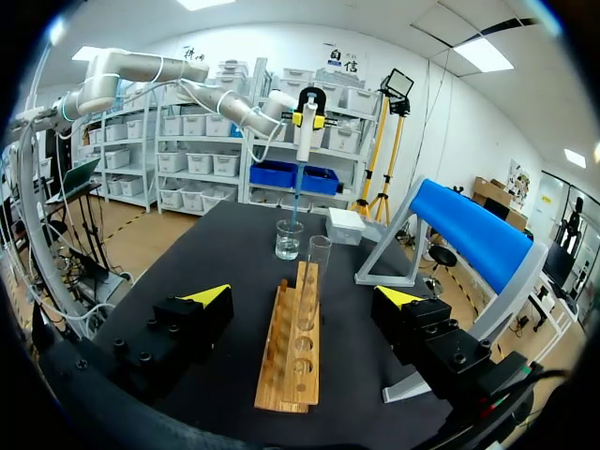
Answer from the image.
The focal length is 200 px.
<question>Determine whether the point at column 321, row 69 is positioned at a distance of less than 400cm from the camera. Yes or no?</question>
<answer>Yes.</answer>
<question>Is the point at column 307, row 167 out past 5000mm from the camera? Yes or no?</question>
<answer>No.</answer>
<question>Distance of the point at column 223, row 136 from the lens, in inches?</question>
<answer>That's 67.2in.</answer>
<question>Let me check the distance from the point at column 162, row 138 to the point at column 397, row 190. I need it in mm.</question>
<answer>Looks like 2981mm.</answer>
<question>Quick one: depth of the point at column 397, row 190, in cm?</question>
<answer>Approximately 240.5cm.</answer>
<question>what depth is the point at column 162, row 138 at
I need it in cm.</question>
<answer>Maybe 167.0cm.</answer>
